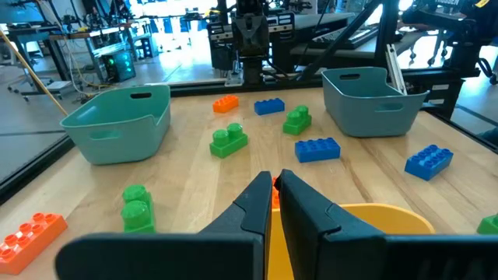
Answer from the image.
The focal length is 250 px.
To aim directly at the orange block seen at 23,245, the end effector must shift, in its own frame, down.
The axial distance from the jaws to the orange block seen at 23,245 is 11 centimetres.
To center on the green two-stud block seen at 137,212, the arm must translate left.
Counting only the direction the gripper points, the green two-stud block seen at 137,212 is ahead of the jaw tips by 13 centimetres.
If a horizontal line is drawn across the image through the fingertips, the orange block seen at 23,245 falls below it.
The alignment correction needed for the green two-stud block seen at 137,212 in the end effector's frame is 13 centimetres to the left and 11 centimetres down.
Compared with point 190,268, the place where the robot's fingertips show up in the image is higher.
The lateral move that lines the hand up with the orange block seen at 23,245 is 24 centimetres to the left.
